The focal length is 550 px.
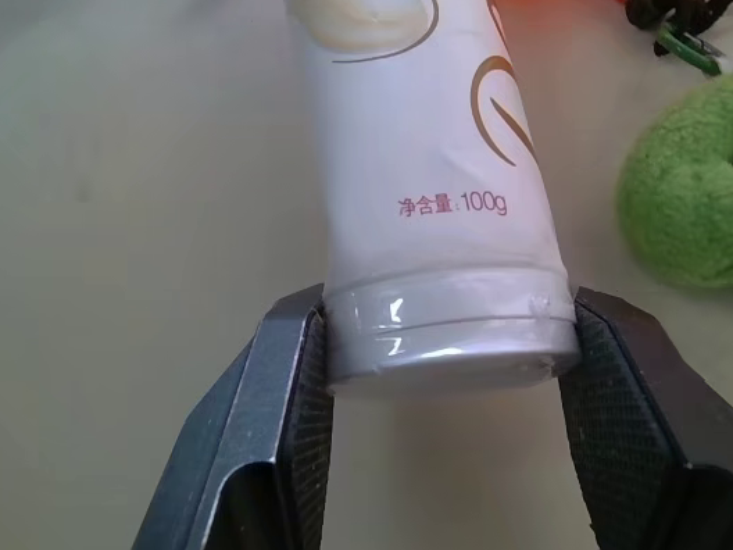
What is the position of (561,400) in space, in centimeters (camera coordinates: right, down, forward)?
(3.1, 2.0, 8.6)

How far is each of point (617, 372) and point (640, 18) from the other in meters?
0.121

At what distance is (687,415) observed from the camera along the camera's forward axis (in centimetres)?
6.0

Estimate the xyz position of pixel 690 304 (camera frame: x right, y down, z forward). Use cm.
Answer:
(6.6, 0.6, 10.8)

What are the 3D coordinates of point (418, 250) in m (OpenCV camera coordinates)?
(0.008, -0.004, 0.080)

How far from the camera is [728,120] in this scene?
0.112m

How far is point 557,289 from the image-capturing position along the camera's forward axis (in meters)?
0.082

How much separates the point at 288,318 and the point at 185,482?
0.027m

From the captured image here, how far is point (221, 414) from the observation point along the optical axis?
66 mm

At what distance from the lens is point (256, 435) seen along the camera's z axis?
0.206 feet

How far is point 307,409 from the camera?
7.0 cm

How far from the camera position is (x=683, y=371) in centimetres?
6.6

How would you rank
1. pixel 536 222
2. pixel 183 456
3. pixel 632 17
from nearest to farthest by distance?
pixel 183 456
pixel 536 222
pixel 632 17

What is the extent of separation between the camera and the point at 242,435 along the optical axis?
0.207 feet

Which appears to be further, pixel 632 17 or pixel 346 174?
pixel 632 17

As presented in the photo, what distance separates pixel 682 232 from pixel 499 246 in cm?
5.0

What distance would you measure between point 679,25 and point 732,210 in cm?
7.1

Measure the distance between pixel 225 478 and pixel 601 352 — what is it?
1.99 inches

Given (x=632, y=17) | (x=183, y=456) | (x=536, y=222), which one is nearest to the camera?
(x=183, y=456)

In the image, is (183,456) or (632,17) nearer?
(183,456)

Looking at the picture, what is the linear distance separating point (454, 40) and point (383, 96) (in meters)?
0.018

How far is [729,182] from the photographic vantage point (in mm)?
102
